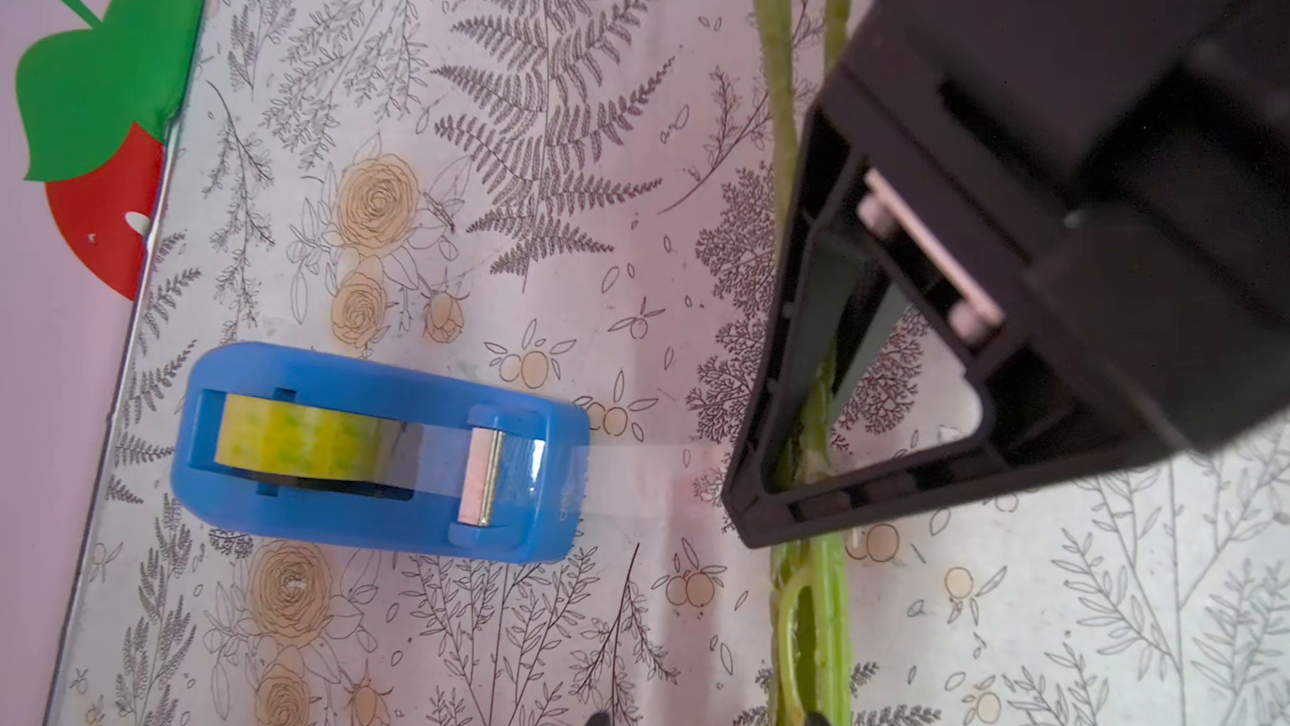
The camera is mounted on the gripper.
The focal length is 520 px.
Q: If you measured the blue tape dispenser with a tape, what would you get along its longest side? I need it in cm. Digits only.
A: 12.0
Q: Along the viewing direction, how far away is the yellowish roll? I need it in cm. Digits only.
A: 14.0
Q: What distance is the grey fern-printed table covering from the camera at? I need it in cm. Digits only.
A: 19.5
